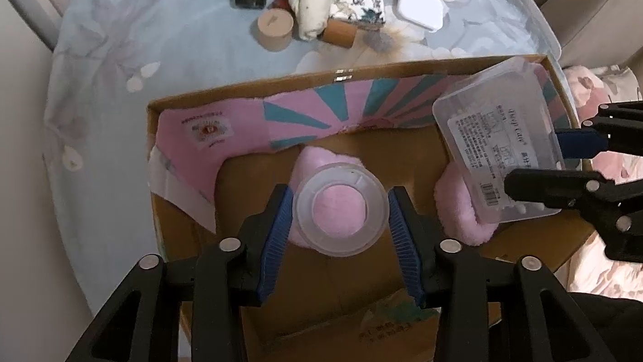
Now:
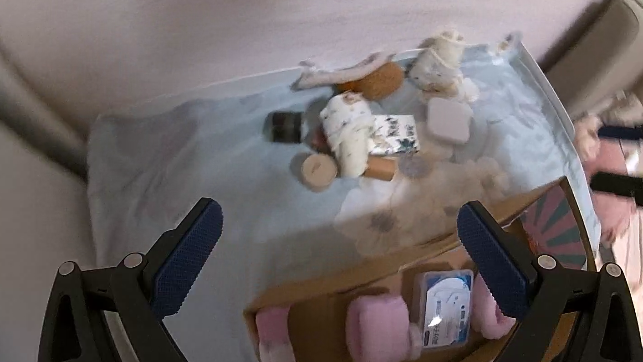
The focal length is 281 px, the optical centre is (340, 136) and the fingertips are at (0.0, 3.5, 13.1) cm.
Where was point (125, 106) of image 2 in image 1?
out of view
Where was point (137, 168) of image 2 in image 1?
[104, 34]
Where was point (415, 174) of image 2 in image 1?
[381, 49]
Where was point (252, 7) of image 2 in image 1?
out of view
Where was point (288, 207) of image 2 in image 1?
[240, 63]
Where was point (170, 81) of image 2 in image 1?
out of view
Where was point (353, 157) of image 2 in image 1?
[311, 10]
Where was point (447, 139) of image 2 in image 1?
[418, 23]
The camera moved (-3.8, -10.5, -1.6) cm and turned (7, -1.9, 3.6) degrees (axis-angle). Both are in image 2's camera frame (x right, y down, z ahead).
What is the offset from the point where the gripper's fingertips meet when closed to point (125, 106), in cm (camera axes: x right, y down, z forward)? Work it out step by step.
Same point in image 1: out of view, so can't triangulate
Depth by eye ≈ 23.9 cm
Right of the camera ≈ -23.6 cm
Down from the camera ≈ -3.3 cm
From the fingertips = (right, down, depth) - fingertips = (-23.6, -3.3, 23.9) - (0.0, 3.5, 13.1) = (-23.6, -6.8, 10.8) cm
Between the fingers? no
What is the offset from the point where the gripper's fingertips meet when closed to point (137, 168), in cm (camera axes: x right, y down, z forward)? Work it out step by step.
Same point in image 1: (104, 34)
Lens distortion: too large to triangulate
Depth by eye ≈ 24.8 cm
Right of the camera ≈ -22.3 cm
Down from the camera ≈ 3.5 cm
From the fingertips = (right, down, depth) - fingertips = (-22.3, 3.5, 24.8) - (0.0, 3.5, 13.1) = (-22.3, 0.0, 11.7) cm
Between the fingers? no
